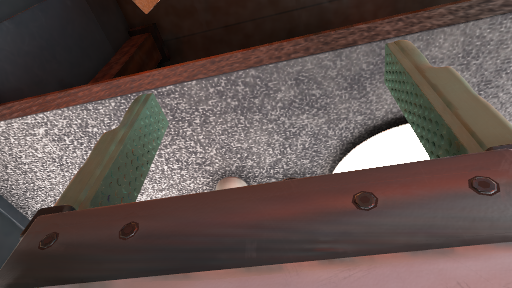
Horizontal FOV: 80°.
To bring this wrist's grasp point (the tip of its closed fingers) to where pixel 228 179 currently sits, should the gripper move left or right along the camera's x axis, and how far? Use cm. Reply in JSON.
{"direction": "left", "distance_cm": 5.0}

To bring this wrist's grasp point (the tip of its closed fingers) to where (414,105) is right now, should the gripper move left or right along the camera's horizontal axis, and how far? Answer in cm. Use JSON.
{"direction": "right", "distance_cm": 5.2}

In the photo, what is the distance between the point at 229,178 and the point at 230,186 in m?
0.018

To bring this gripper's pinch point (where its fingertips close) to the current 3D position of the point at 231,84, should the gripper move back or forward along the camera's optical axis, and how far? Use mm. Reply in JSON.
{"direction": "forward", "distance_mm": 252}

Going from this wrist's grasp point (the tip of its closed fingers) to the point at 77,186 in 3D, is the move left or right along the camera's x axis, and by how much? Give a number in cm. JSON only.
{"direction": "left", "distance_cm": 6.7}

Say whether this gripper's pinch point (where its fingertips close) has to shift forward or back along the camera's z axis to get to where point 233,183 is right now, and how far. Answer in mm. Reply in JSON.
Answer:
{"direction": "forward", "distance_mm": 347}

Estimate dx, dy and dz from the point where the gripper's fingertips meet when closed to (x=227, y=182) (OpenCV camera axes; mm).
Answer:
(-51, 91, 349)

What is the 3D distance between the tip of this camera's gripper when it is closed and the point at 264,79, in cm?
25.2

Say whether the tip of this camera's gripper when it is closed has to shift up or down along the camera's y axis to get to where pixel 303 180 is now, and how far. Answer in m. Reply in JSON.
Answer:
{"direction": "down", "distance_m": 0.036}

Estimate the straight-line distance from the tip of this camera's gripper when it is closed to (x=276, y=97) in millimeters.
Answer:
266

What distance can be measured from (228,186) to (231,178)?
0.060 feet

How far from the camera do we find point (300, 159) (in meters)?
0.483

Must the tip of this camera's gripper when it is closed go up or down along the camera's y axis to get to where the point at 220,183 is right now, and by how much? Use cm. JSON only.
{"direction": "down", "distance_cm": 9.3}

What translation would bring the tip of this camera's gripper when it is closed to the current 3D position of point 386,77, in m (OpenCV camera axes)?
(0.055, -0.003, -0.009)

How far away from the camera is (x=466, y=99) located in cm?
9.3

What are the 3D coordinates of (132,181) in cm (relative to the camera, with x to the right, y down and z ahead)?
(-5.0, 1.5, 12.3)

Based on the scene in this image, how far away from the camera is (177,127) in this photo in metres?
0.450

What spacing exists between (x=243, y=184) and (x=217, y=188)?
43 millimetres

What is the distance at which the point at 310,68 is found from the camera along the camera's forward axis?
384 mm

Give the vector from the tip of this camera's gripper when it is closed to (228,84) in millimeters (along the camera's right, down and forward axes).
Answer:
(-41, -50, 252)
